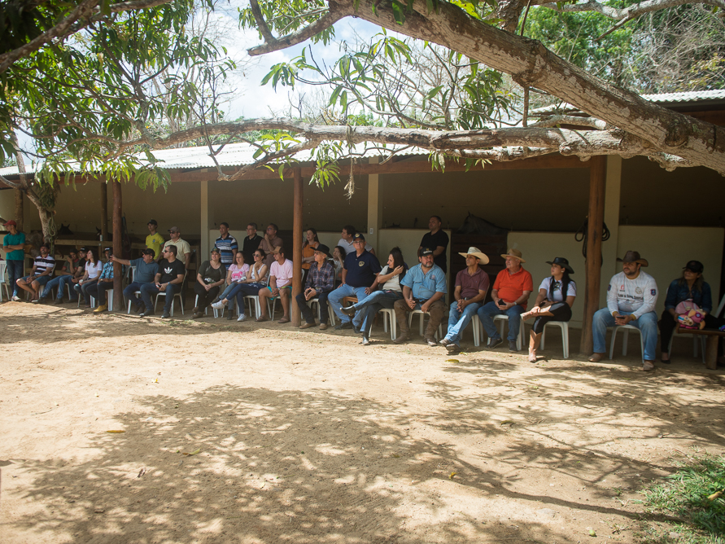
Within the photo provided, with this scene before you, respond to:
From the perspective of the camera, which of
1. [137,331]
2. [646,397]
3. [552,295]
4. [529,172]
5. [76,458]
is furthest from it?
[529,172]

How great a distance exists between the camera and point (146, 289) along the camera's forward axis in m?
8.80

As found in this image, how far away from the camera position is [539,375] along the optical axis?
18.2 feet

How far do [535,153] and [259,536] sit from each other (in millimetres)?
3110

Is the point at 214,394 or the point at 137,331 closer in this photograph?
the point at 214,394

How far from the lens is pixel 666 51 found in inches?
526

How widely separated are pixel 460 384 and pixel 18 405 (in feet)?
12.1

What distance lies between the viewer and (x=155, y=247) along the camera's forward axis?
9677mm

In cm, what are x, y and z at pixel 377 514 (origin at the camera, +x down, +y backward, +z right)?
(123, -286, 7)

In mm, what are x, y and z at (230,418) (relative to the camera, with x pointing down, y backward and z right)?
(1102, -4214, -995)

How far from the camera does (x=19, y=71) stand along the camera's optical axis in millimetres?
4255

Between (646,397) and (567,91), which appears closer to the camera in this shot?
(567,91)

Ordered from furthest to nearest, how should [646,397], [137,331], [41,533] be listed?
[137,331], [646,397], [41,533]

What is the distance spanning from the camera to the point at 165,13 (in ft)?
16.6

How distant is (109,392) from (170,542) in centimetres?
253

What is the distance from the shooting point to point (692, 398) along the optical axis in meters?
4.75

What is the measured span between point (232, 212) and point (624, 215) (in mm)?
7780

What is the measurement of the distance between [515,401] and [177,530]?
2.95 m

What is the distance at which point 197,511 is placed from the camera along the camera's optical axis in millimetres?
2878

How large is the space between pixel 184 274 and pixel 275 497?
638 centimetres

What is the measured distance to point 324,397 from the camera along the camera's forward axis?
186 inches

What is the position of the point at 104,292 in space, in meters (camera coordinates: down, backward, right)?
(0.35, -9.34, -4.34)

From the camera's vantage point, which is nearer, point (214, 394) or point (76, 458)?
point (76, 458)
